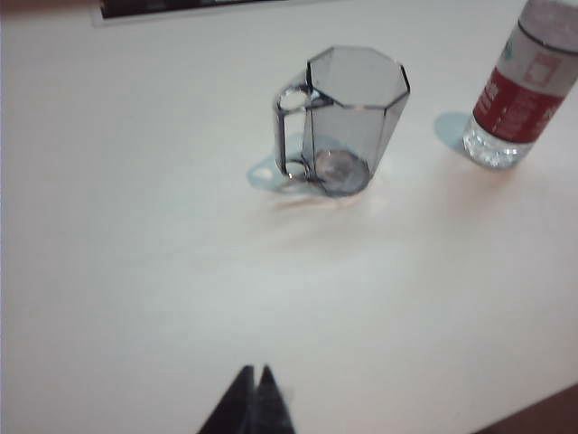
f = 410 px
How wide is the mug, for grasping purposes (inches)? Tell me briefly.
Width-wise, the mug comes in at 3.8 inches.
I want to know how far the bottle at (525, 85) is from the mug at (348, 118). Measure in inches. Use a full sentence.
The distance separating the bottle and the mug is roughly 6.4 inches.
